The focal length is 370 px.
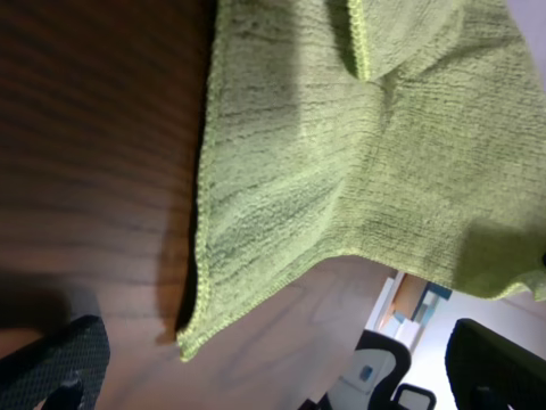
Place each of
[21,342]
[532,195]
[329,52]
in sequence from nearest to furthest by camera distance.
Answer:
[21,342] < [329,52] < [532,195]

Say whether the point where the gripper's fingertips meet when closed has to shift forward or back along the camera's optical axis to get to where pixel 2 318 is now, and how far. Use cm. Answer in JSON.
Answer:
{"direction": "back", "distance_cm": 1.9}

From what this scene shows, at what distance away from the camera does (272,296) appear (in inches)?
8.53

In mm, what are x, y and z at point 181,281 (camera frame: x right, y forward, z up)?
(-32, 129, -27)

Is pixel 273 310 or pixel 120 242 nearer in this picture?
pixel 120 242

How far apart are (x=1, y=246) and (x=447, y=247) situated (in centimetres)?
22.7

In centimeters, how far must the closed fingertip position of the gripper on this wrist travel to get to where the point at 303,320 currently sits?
22.3

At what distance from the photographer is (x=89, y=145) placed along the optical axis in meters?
0.08

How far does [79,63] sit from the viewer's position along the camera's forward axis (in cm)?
6.9

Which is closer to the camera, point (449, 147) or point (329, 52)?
point (329, 52)

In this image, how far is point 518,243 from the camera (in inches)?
8.80

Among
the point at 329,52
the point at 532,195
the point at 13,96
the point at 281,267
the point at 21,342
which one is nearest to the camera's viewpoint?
the point at 13,96

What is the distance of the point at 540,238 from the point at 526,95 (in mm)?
89

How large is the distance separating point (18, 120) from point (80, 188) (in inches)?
0.77

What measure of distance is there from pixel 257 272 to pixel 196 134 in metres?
0.08

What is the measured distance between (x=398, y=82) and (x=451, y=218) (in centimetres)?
8.8

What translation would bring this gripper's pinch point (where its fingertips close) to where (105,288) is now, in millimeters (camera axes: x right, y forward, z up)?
(-44, 3, 12)

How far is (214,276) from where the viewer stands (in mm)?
132

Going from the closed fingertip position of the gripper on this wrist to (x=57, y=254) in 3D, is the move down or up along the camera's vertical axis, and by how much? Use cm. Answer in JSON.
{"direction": "up", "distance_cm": 2.3}

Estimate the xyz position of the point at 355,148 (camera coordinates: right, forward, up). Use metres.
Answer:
(0.046, 0.208, 0.032)

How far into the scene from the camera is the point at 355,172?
0.735ft

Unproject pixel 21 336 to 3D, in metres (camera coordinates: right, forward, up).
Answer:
(-0.056, 0.082, -0.029)

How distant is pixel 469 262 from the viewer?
22.8 cm

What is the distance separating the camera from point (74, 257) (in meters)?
0.09

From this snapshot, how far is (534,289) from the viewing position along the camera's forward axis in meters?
0.22

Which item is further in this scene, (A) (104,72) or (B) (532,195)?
(B) (532,195)

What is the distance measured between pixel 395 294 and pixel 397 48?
1.09m
